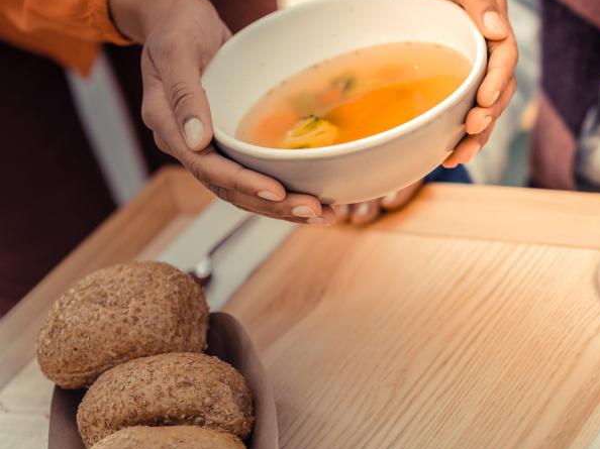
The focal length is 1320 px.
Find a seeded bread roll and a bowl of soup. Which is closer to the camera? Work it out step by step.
Seeded bread roll: at (167, 396), depth: about 71.1 cm
Bowl of soup: at (347, 92), depth: about 81.7 cm
Compare the depths: 71.1 < 81.7
Answer: seeded bread roll
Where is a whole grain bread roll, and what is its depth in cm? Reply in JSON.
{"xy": [120, 320], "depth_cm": 75.6}
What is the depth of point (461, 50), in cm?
81.5
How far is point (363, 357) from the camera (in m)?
0.802
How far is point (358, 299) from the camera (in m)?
0.853
